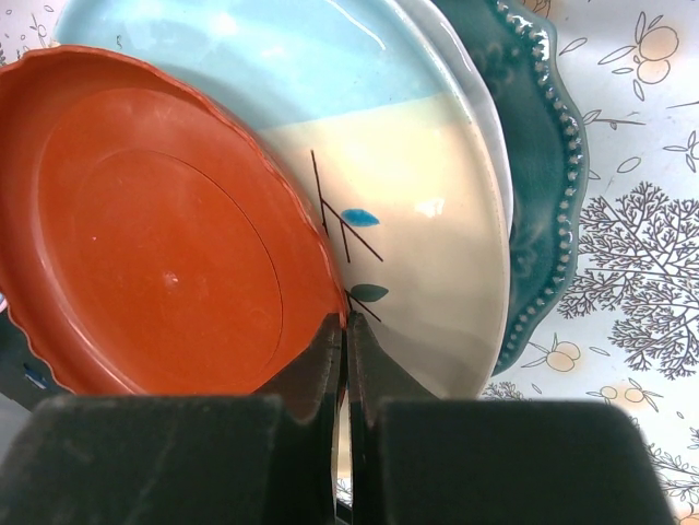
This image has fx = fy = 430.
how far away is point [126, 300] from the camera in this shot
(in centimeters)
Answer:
Maybe 19.3 cm.
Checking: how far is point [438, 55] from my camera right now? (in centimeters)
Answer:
10.4 cm or so.
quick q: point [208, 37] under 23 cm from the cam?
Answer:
yes
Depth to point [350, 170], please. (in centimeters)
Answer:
It's roughly 13.1 cm from the lens.
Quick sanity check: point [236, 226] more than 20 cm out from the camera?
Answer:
no
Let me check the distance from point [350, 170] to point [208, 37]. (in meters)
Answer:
Roughly 0.064 m.
